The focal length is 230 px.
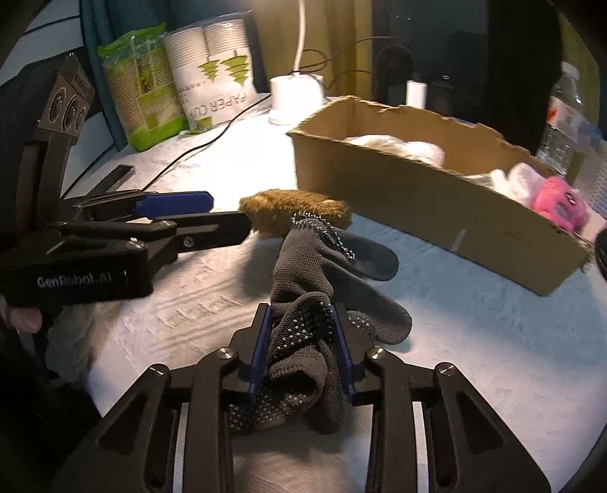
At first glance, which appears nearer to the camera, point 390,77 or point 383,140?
point 383,140

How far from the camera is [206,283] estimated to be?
0.160 meters

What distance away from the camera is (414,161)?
119 millimetres

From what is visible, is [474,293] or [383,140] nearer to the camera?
[474,293]

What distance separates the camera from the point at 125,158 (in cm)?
36.3

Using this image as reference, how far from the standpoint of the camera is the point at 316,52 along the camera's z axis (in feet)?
1.318

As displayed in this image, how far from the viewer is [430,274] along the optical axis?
0.484 feet

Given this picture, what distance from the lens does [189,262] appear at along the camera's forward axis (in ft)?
0.572

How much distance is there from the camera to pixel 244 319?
5.54 inches

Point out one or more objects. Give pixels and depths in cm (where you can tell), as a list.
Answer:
- grey dotted gloves [304,322]: 10.4 cm
- pink plush [558,201]
- brown furry toy [284,205]: 14.2 cm
- cardboard box [429,197]: 13.2 cm

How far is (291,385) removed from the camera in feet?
0.291

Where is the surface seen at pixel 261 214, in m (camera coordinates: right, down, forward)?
(-0.023, -0.021, 0.143)

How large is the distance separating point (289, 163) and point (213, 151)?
129mm

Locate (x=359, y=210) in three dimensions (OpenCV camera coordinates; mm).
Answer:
(49, -31, 186)

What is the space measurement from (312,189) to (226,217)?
0.101 meters

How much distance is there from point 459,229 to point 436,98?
10.96 inches

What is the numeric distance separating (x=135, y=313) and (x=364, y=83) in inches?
25.24

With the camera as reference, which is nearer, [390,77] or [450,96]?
[450,96]
